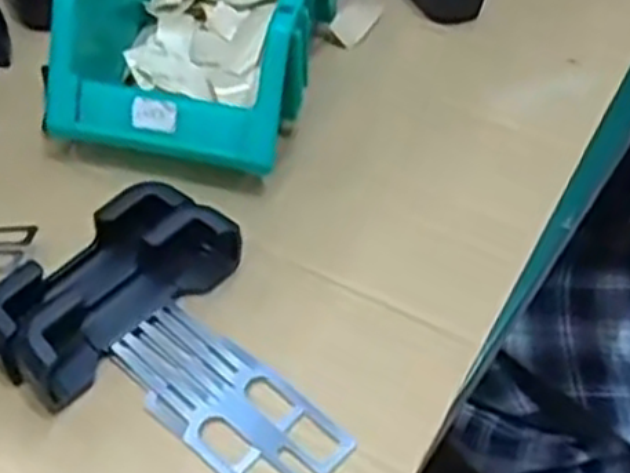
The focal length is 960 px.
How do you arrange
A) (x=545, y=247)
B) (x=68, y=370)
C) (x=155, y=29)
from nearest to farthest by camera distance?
(x=68, y=370) → (x=545, y=247) → (x=155, y=29)

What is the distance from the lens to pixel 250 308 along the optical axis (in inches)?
15.72

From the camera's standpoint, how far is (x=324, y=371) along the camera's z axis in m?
0.380

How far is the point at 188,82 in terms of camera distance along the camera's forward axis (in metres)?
0.459

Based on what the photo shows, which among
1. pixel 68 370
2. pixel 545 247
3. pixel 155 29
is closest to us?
pixel 68 370

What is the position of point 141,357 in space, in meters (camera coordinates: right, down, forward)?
(-0.068, 0.048, 0.380)

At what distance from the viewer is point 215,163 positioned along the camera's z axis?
1.403 feet

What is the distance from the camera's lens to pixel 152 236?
37.9 cm

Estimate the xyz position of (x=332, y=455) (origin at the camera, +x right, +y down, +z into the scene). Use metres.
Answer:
(0.007, 0.081, 0.357)

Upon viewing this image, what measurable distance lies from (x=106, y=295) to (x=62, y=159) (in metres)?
0.092

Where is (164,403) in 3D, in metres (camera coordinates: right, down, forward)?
(-0.057, 0.063, 0.369)

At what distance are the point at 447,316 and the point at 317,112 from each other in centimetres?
13.1

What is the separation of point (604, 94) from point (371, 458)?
239 mm

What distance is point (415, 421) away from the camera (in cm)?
36.7

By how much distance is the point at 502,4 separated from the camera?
0.525m

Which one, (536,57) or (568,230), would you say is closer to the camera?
(568,230)

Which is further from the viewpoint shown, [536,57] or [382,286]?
[536,57]

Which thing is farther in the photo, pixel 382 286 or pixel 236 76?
pixel 236 76

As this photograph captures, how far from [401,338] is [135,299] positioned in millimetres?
109

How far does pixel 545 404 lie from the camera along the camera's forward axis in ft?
2.436

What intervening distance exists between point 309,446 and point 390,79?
0.672 feet

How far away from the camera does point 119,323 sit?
0.387 meters

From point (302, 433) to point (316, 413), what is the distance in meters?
0.010
